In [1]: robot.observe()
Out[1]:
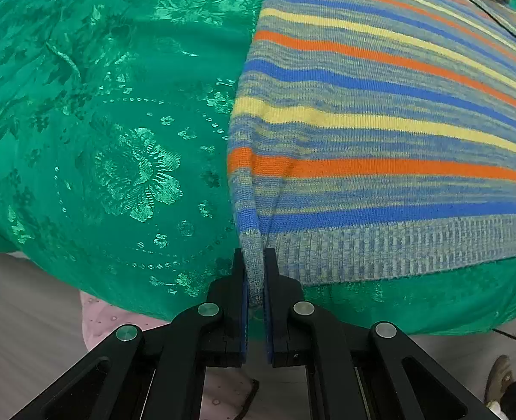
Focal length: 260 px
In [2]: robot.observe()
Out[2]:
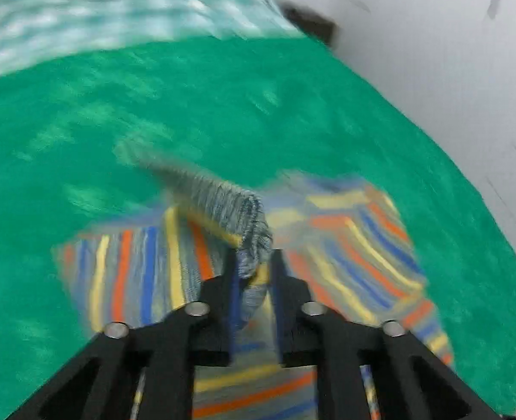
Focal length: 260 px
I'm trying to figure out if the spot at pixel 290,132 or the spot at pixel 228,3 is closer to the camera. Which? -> the spot at pixel 290,132
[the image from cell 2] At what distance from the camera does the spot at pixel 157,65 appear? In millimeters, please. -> 527 mm
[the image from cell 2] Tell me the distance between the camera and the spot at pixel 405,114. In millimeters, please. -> 1259 mm
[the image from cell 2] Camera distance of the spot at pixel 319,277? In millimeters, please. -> 280 mm
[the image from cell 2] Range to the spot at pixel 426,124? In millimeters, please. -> 1141 mm
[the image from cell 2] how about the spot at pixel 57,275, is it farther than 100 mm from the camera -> yes
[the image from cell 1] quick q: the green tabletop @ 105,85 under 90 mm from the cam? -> no
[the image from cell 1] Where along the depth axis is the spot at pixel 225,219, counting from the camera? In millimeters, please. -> 120 mm
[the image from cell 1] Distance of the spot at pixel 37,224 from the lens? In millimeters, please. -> 117 mm
